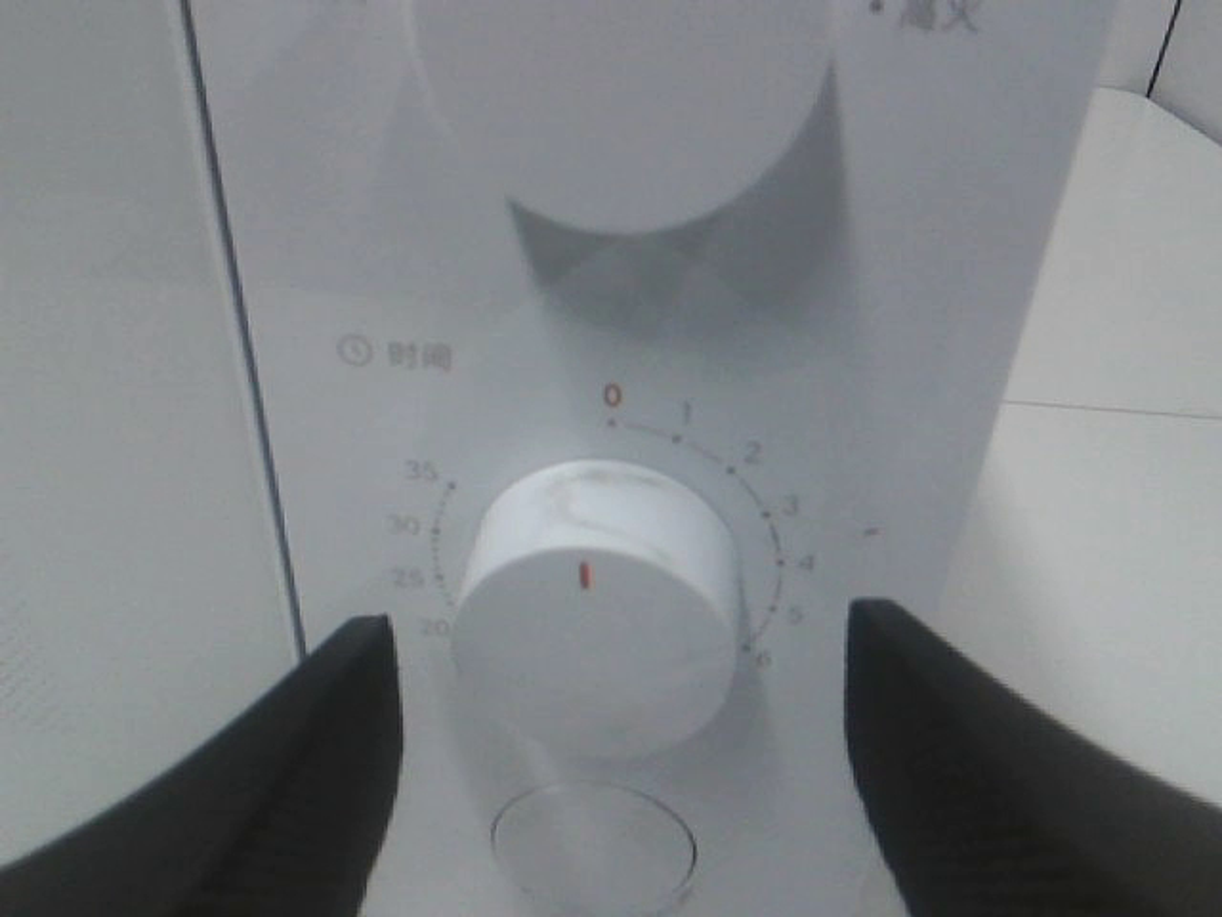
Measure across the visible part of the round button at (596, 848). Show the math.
Physical span ≈ 3.6 cm
Endpoints: (493, 848), (695, 848)
Apparent span = 695 − 493 = 202 px
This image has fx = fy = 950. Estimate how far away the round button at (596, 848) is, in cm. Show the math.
Depth = focal length × physical span ÷ apparent span = 950 × 3.6 ÷ 202 = 16.9 cm
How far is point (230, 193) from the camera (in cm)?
11.1
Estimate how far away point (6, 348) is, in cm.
12.5
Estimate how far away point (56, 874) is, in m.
0.066
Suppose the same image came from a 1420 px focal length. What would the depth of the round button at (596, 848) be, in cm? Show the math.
Depth = focal length × physical span ÷ apparent span = 1420 × 3.6 ÷ 202 = 25.3 cm
